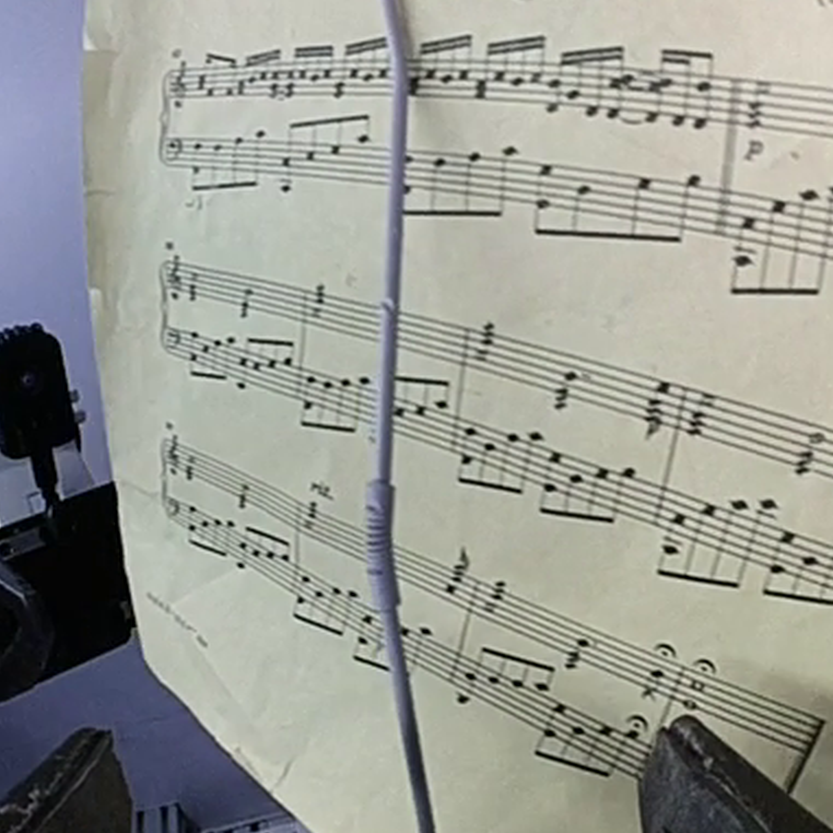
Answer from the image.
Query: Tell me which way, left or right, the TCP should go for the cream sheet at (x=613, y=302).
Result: right
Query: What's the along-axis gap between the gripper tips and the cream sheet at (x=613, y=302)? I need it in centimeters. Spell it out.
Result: four centimetres
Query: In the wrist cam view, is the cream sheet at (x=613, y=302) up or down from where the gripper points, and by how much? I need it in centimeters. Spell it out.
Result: five centimetres up
